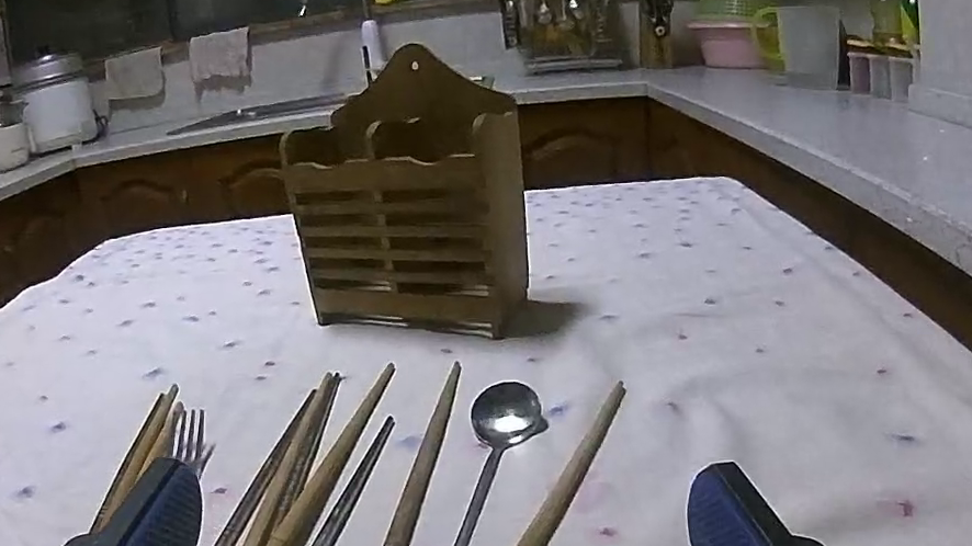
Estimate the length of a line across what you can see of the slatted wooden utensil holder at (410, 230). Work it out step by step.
Real size ≈ 15.8 cm
Opposite edges: (295, 227), (523, 176)
Size in the image = √((523 - 295)² + (227 - 176)²) = 234 px
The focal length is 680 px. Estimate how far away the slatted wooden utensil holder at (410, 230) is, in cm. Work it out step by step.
Depth = focal length × real size / size in the image = 680 × 15.8 / 234 = 45.9 cm
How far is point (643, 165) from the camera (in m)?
1.435
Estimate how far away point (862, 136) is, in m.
0.656
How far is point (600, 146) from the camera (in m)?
1.434
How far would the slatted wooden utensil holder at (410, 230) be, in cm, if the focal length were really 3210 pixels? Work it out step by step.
Depth = focal length × real size / size in the image = 3210 × 15.8 / 234 = 216.7 cm
